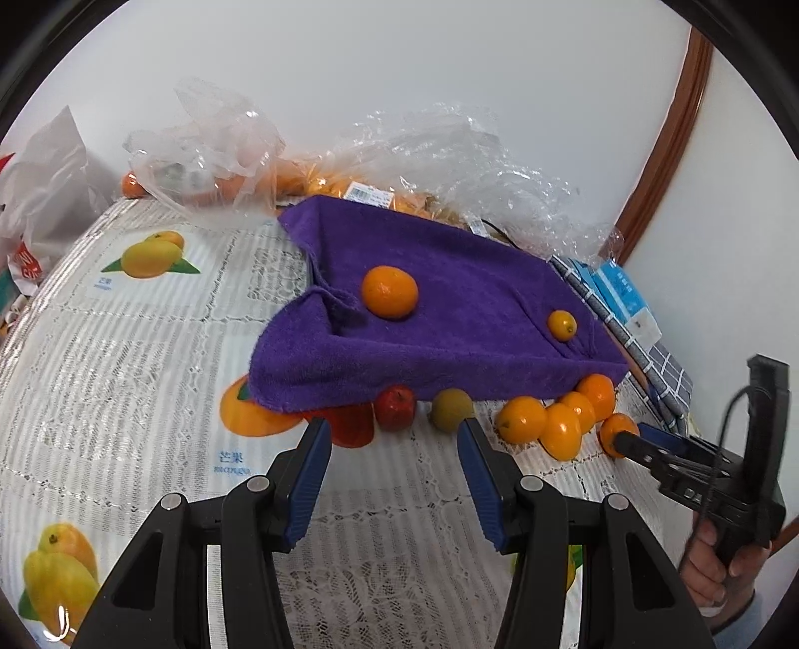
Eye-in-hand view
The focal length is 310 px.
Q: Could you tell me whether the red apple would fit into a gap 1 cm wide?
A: no
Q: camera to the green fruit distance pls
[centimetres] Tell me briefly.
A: 16.6 cm or so.
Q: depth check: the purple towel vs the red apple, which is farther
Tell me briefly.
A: I'd go with the purple towel.
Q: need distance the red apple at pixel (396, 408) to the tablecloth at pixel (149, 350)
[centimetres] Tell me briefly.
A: 14.5 cm or so.
